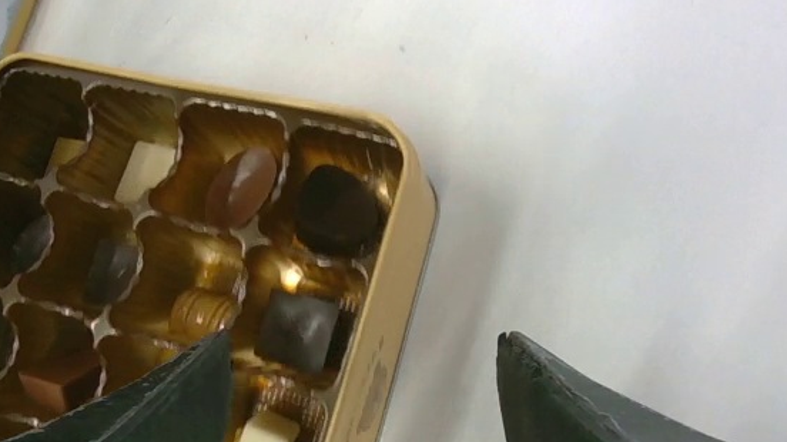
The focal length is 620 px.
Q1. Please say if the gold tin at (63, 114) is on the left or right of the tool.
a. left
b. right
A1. a

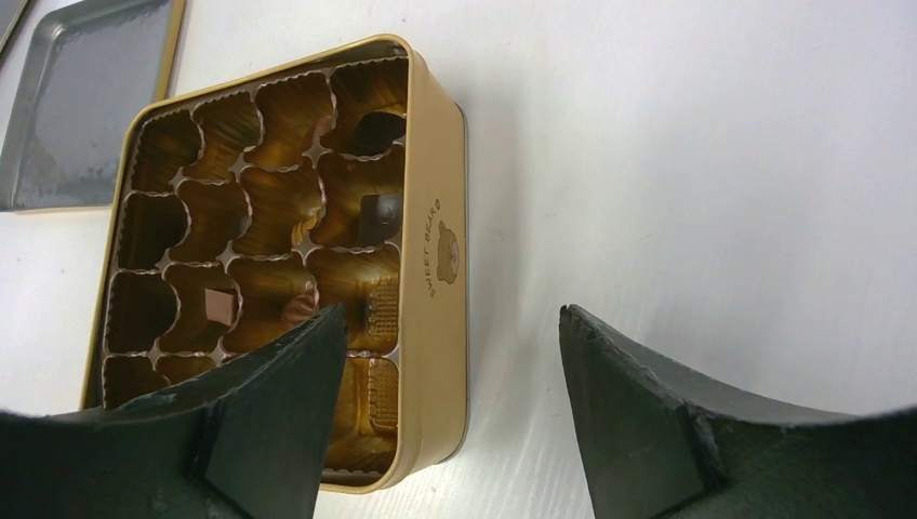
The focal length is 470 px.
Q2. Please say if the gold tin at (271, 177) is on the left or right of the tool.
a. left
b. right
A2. a

